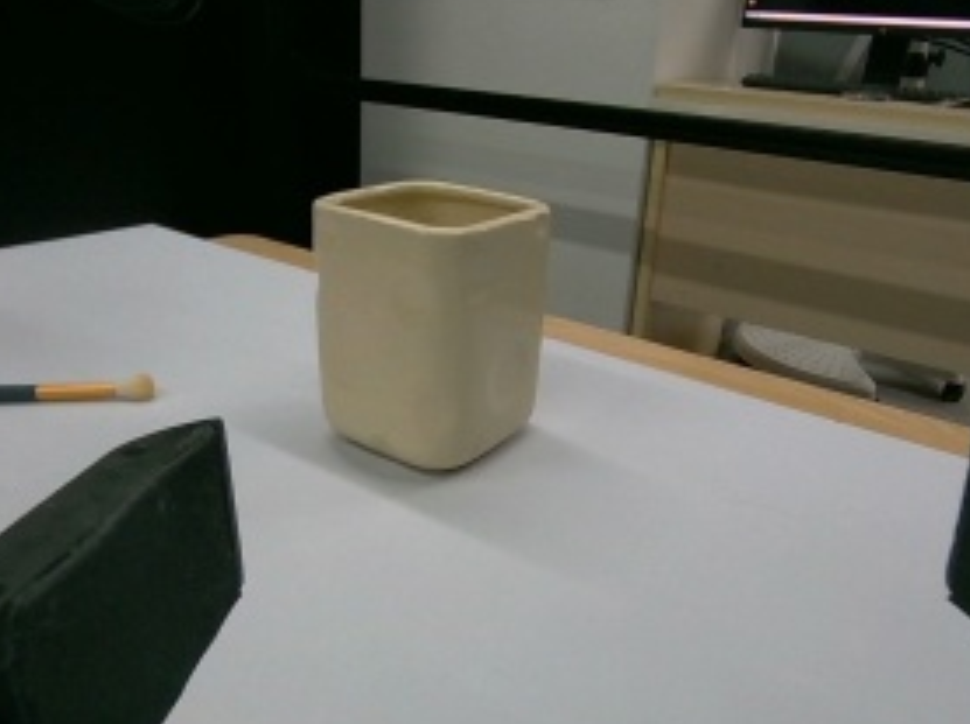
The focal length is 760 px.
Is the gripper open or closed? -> The gripper is open.
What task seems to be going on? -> Possibly putting the brush in the cup
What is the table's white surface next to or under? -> The white surface is under a cream cup and a brush.
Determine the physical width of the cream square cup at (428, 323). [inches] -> 3.8
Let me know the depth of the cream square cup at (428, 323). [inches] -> 11.4
